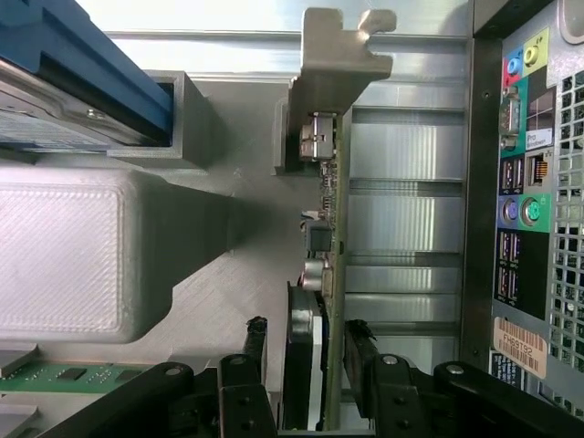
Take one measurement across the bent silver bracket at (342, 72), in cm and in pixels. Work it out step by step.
Physical span ~ 1.9 cm
Edges: (301, 68), (387, 77)
Span in pixels = sqrt((387 - 301)**2 + (77 - 68)**2) = 86 px
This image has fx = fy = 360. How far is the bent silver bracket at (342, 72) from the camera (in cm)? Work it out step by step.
Distance from the camera = focal length * physical span / span in pixels = 360 * 1.9 / 86 = 8.0 cm
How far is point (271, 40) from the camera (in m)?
0.197
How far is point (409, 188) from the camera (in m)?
0.200
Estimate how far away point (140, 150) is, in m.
0.154
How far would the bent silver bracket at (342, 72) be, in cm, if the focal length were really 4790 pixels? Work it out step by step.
Distance from the camera = focal length * physical span / span in pixels = 4790 * 1.9 / 86 = 105.8 cm
